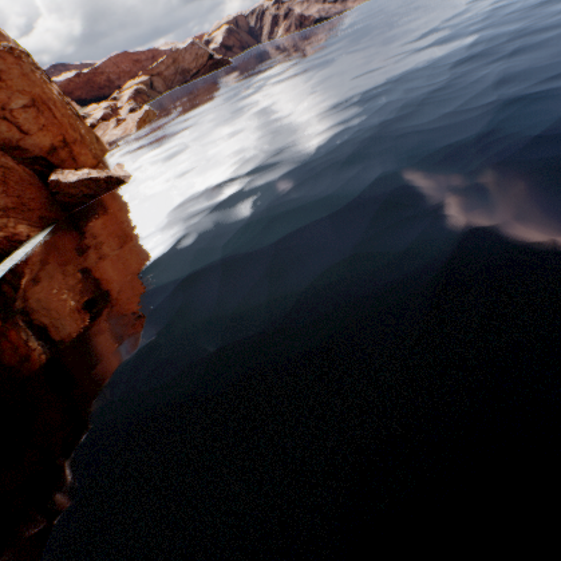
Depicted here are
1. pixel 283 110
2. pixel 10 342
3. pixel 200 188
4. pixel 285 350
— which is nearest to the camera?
pixel 285 350

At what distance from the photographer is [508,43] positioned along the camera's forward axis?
27796 mm

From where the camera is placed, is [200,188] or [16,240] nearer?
[200,188]

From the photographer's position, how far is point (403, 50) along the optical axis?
128ft

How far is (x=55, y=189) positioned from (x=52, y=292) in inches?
625

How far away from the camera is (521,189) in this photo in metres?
13.1

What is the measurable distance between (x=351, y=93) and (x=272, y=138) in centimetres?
774

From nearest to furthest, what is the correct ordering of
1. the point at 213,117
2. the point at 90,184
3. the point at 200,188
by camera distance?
the point at 200,188, the point at 90,184, the point at 213,117

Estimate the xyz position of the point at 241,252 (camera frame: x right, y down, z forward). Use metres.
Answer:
(-1.49, -1.09, 16.71)

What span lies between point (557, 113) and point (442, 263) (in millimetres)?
10191

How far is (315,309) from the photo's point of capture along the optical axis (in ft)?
39.1

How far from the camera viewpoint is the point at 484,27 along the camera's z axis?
34.6 m

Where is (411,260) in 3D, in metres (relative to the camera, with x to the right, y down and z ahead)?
(3.77, -0.57, 12.16)

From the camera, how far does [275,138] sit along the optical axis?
96.6 feet

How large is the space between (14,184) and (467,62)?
33.1m

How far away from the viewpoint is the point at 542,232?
435 inches

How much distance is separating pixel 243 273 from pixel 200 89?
74761 mm

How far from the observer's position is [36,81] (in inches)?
1596

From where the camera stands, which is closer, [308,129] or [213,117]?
[308,129]

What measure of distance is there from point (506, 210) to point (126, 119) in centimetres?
6463

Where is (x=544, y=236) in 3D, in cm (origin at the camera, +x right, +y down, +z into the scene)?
(684, -114, 1090)

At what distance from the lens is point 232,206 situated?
2136 centimetres

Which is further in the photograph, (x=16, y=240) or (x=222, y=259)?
(x=16, y=240)
